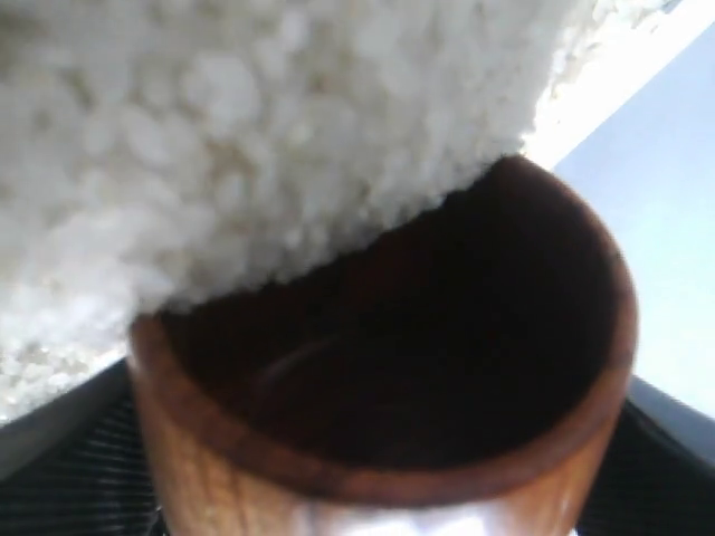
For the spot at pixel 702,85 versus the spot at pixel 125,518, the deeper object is the spot at pixel 702,85.
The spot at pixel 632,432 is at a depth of 3.2 inches.
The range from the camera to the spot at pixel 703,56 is 17.0 inches.
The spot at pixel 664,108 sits 17.7 inches from the camera.
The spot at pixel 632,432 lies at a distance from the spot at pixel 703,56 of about 17.9 inches.
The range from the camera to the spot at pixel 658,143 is 17.9 inches.
